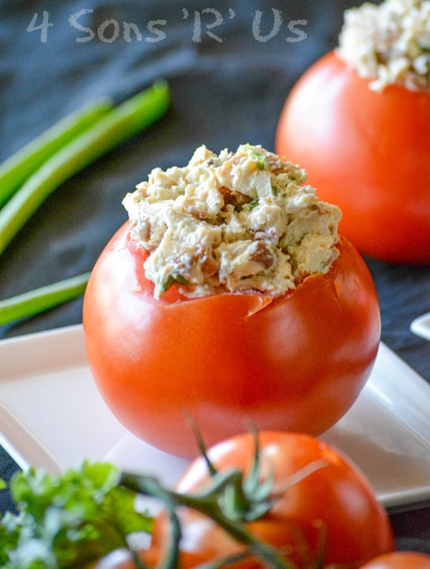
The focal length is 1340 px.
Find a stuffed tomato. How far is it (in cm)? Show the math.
Pixel: (229, 306)
Endpoints: (147, 441), (302, 173)
Span in pixels = √((302 - 147)² + (441 - 173)²) = 310 px
Real span ≈ 8.6 cm
Depth = focal length × real span / span in pixels = 1340 × 8.6 / 310 = 37.2 cm
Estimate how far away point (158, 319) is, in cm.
36.7
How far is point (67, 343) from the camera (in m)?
0.45
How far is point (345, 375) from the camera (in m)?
0.38
